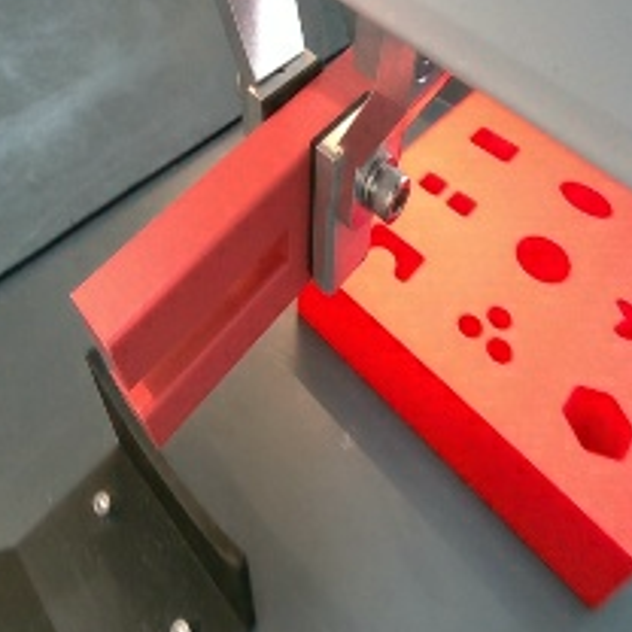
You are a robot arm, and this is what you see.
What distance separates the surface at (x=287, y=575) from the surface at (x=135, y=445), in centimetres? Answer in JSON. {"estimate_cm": 10.0}
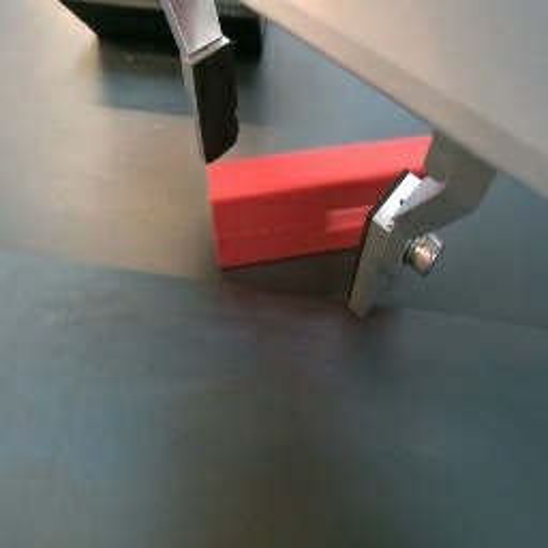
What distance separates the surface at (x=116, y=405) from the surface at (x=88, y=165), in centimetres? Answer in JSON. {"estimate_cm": 14.9}
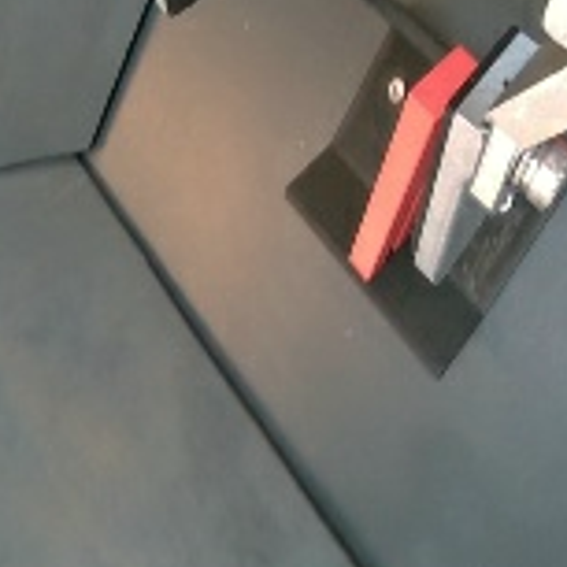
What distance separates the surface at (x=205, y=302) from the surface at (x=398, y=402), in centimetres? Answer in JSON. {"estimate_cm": 15.2}
